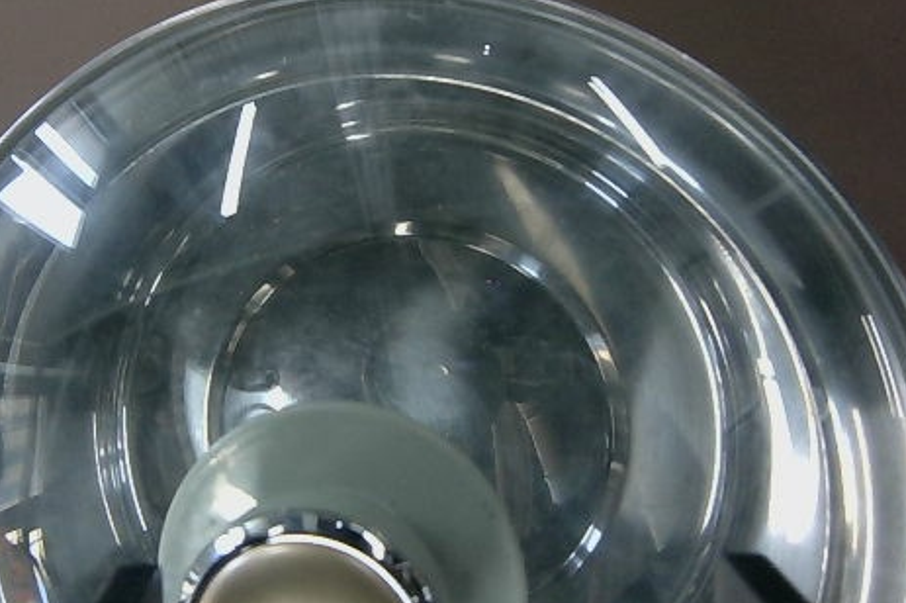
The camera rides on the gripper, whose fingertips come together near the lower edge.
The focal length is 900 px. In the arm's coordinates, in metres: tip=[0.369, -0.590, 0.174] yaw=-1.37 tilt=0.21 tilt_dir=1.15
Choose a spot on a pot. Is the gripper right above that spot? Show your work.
Pot: at (544, 318)
Where the gripper would land: (433, 578)
Error right in the image ≈ 0.022 m
Error up in the image ≈ 0.039 m
Image right, in the arm's axes = (cos(yaw), sin(yaw)) = (cos(-1.37), sin(-1.37)) = (0.199, -0.980)
Image up, in the arm's axes = (-sin(yaw), cos(yaw)) = (0.980, 0.199)
Move = error right × image right + error up × image up = 0.022 × (0.199, -0.980) + 0.039 × (0.980, 0.199) = (0.043, -0.014) m
Goal = tip + move = (0.369, -0.590) + (0.043, -0.014) = (0.412, -0.604) m
Length of the move = √(0.043² + (-0.014)²) = 0.045 m
Lined up (within 0.02 m)? 0.045 ≥ 0.02, so no
